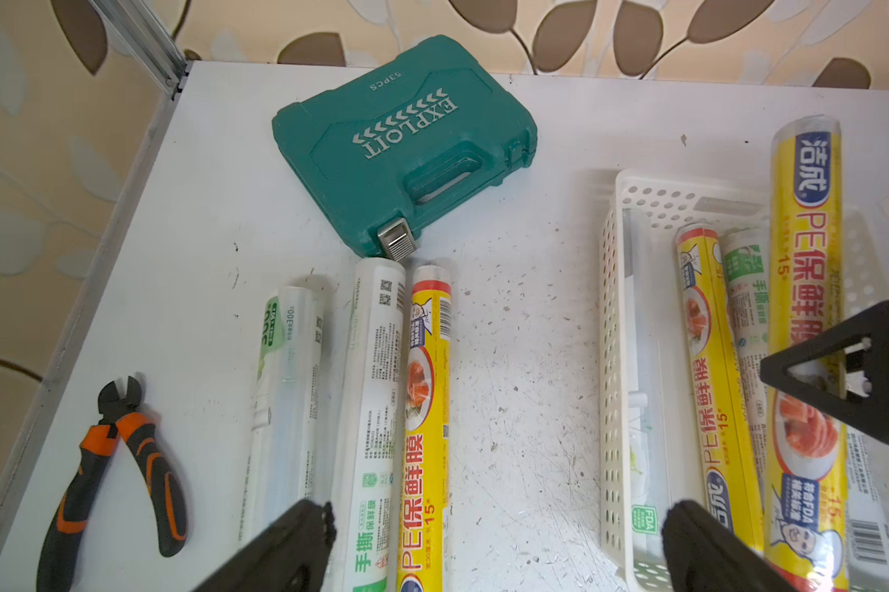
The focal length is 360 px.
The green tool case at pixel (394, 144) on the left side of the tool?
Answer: yep
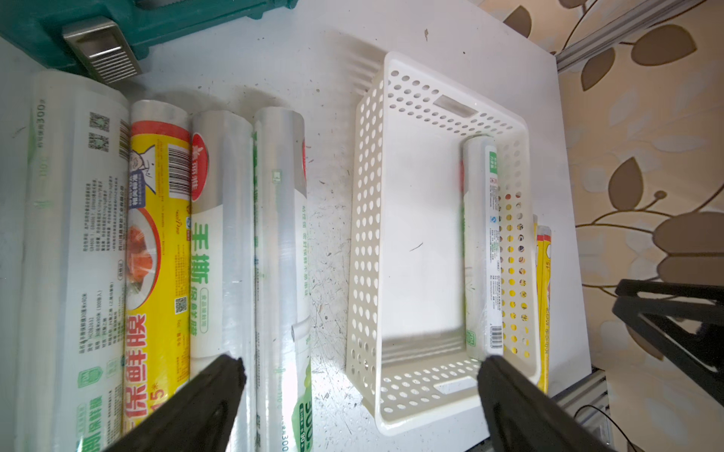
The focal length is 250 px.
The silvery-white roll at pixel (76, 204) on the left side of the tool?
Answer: yep
